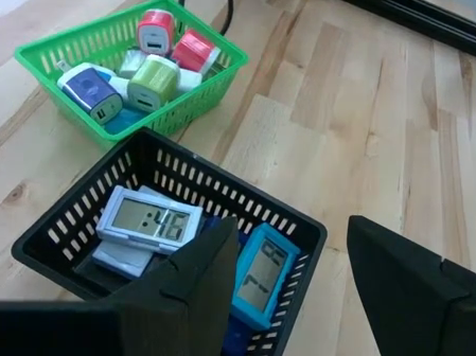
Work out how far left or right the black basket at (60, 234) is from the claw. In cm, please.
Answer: Left 13.3 centimeters
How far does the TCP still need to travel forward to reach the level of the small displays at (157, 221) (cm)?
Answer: About 11.0 centimeters
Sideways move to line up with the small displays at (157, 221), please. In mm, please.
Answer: Left 83 millimeters
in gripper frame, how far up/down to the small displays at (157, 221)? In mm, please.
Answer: Down 58 millimeters
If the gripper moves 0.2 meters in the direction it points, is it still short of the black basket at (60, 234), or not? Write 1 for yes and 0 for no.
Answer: 0
